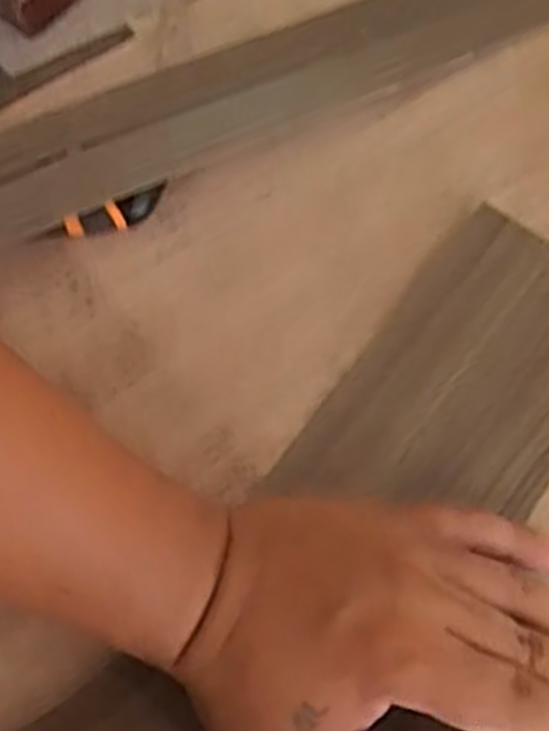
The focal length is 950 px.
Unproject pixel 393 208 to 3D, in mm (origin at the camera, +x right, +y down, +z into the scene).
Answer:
(54, -72, 431)

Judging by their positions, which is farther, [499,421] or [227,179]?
[227,179]

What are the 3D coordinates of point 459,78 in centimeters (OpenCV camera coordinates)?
(9.0, -14.0, 45.3)

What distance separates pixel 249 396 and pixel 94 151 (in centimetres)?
13.3

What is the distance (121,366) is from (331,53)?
7.30 inches

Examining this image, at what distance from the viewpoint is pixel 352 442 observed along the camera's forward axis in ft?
1.260

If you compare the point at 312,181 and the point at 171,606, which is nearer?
the point at 171,606

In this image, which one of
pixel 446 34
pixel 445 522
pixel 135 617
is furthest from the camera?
pixel 446 34

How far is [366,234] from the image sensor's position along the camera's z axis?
0.425 m

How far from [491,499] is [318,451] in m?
0.071

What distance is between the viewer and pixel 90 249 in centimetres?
42.4

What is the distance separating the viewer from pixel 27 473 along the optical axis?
11.26 inches

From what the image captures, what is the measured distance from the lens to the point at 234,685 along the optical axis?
0.299 m

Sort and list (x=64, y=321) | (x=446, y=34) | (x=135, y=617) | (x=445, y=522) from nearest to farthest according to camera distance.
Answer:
(x=135, y=617) < (x=445, y=522) < (x=64, y=321) < (x=446, y=34)

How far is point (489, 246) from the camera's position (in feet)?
1.349

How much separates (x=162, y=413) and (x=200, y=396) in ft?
0.057

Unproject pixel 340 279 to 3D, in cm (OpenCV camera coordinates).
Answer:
(3.0, -3.8, 42.0)

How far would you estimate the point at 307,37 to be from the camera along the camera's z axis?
462 mm

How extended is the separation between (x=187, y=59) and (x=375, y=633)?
0.983ft

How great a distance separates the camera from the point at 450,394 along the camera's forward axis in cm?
38.4

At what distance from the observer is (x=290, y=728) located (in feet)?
0.953

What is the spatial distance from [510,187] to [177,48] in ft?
0.583

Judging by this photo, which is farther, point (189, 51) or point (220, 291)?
point (189, 51)
